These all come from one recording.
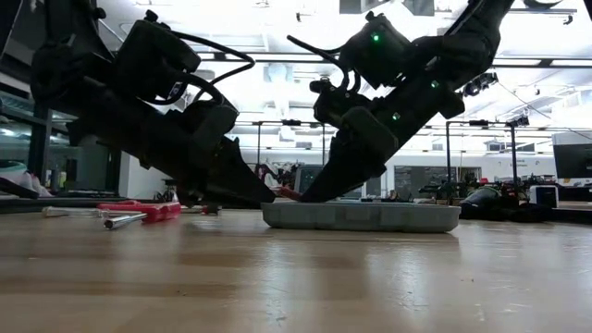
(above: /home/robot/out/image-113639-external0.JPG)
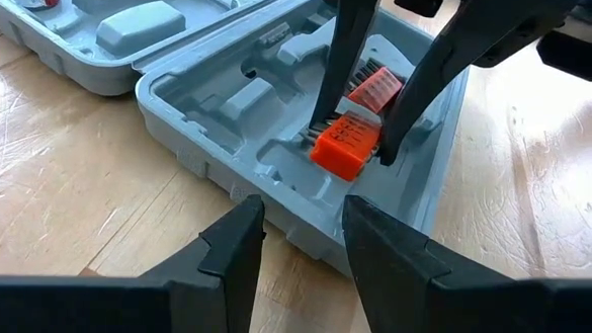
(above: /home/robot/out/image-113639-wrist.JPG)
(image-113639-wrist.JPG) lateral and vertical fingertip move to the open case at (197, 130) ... 38 mm left / 21 mm up
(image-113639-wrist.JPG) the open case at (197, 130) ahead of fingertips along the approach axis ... 24 mm
